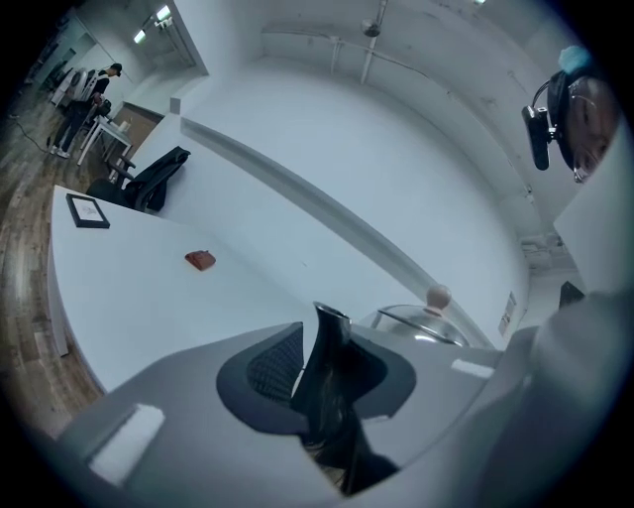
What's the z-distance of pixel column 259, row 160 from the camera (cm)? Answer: 111.6 centimeters
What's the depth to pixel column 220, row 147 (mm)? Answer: 1159 millimeters
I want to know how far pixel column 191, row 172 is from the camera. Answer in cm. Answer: 113.8 centimeters
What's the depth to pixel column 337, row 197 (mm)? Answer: 975 millimeters
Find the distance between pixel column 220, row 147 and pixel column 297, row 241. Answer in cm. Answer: 127.1 centimeters
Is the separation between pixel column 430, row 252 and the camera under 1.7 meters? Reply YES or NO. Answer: YES
